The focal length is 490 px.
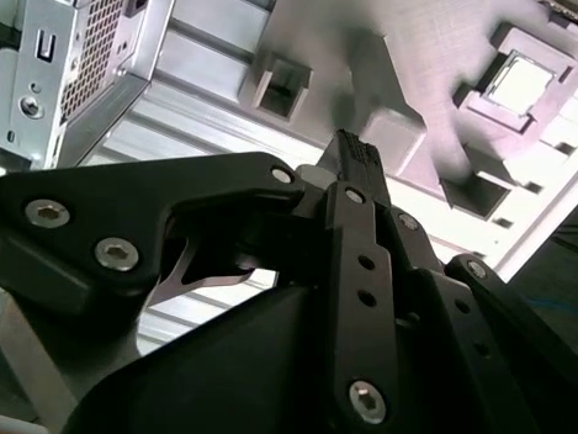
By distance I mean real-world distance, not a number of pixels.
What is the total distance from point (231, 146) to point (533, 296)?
1491 millimetres

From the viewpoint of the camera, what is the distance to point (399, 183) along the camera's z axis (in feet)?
1.307

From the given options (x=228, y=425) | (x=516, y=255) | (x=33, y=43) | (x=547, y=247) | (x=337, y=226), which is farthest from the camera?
(x=547, y=247)

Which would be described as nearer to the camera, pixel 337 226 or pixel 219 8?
pixel 337 226

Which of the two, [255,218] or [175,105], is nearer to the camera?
[255,218]

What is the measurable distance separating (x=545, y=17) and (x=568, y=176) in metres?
0.138

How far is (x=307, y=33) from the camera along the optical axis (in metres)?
0.327

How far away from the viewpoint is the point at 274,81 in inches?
13.22

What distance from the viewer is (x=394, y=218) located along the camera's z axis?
0.413 feet

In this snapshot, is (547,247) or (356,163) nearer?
(356,163)

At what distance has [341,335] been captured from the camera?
0.075 meters

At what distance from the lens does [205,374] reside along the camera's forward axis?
67mm

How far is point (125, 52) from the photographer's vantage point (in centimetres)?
31.5

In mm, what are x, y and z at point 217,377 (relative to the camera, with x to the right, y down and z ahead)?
(-10, 22, 68)

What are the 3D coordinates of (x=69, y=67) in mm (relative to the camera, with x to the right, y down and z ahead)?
(-81, -56, 182)

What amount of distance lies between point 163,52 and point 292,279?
0.926 ft

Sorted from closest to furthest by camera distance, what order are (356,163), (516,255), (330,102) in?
(356,163) < (330,102) < (516,255)

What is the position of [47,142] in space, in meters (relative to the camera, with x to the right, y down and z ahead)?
(-0.096, -0.030, 0.198)

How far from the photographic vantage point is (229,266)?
112 millimetres

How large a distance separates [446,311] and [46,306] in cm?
6.7

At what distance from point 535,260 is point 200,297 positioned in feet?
4.318

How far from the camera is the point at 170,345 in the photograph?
0.071 meters
